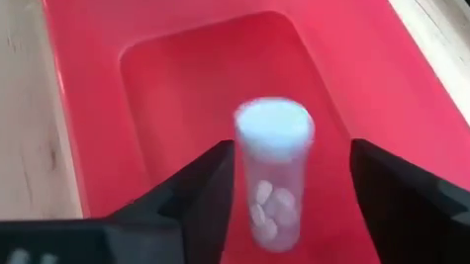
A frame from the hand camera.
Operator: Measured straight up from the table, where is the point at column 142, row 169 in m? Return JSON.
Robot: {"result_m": 0.000}
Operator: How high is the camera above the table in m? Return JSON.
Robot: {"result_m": 0.164}
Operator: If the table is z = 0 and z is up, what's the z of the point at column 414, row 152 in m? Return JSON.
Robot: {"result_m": 0.036}
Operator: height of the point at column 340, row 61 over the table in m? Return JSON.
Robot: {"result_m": 0.020}
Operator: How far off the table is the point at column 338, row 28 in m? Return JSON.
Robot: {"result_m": 0.030}
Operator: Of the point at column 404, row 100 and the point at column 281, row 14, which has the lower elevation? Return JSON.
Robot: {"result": "point at column 281, row 14"}
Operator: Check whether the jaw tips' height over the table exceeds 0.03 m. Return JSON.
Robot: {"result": true}
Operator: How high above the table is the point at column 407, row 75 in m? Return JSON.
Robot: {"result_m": 0.054}
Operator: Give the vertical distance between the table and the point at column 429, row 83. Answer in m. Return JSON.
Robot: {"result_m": 0.062}
